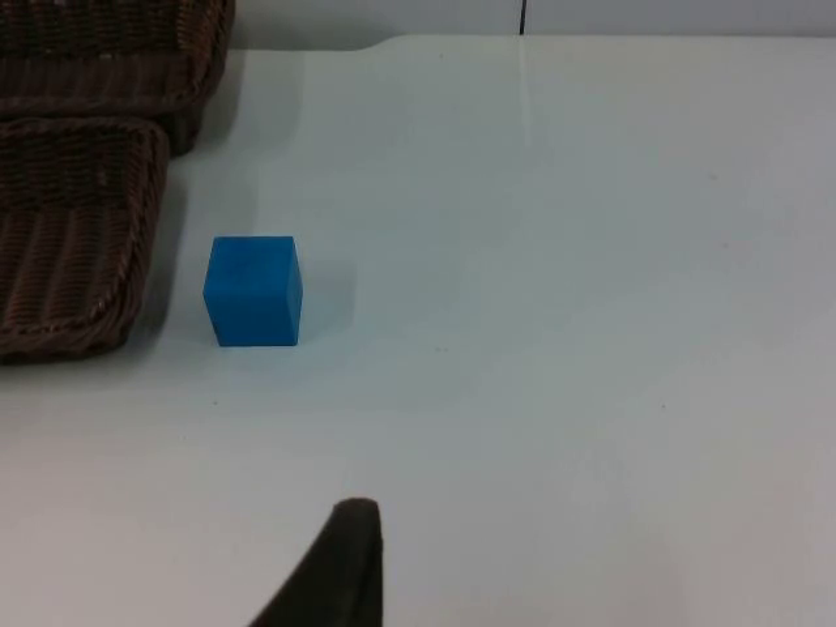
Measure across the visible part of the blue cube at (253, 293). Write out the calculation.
Real size ~ 6.7 cm
Endpoints: (253, 237), (253, 345)
Apparent size = 345 - 237 = 108 px
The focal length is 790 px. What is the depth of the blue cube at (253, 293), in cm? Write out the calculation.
Distance = focal length * real size / apparent size = 790 * 6.7 / 108 = 49.0 cm
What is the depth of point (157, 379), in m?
0.484
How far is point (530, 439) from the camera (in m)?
0.454
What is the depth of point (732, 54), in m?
0.709
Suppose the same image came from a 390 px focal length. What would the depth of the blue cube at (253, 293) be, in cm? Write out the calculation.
Distance = focal length * real size / apparent size = 390 * 6.7 / 108 = 24.2 cm
